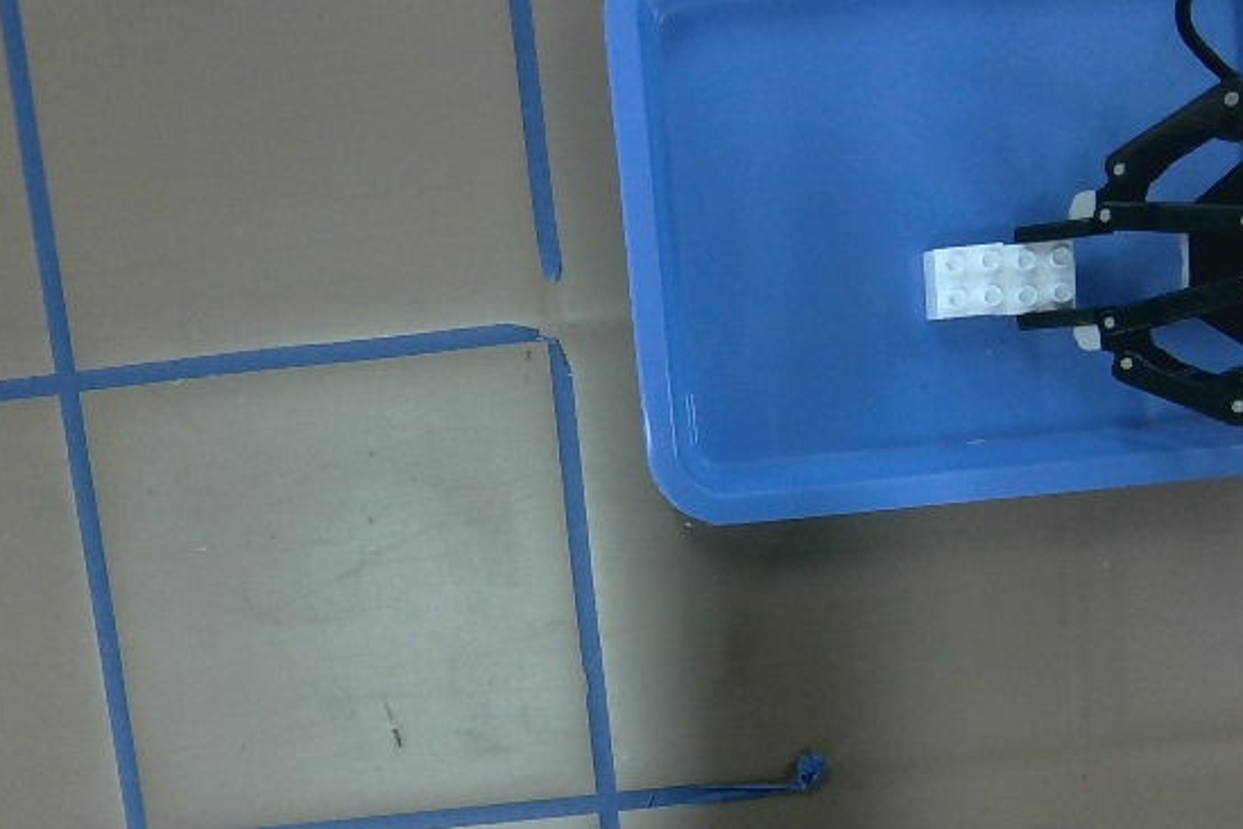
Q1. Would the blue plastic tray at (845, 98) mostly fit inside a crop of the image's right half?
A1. yes

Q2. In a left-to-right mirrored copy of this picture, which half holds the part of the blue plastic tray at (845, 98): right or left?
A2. left

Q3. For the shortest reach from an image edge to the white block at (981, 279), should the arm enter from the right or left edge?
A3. right

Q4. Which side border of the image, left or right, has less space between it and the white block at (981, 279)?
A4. right

